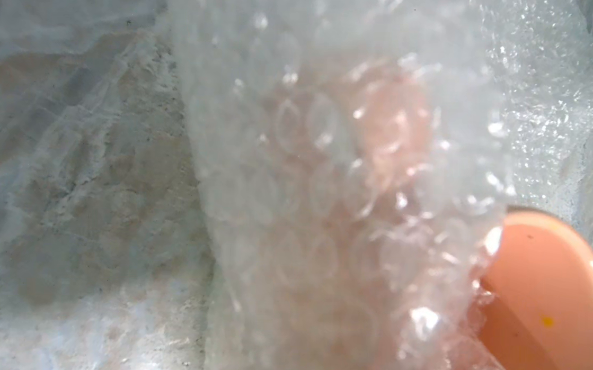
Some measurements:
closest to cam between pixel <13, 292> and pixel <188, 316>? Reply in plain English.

In the depth comparison of pixel <13, 292> and pixel <188, 316>, the closer one is pixel <13, 292>.

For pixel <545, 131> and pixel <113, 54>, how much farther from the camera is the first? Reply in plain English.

The front-to-back separation from pixel <113, 54> back to pixel <545, 131> is 10.3 centimetres.

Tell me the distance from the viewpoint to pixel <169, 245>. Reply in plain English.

The photo places pixel <169, 245> at a depth of 13.5 centimetres.

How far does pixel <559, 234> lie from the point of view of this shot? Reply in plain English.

The range from the camera to pixel <559, 234> is 11.9 centimetres.

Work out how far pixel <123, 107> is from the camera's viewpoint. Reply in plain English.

The distance between the camera and pixel <123, 107> comes out to 12.7 centimetres.

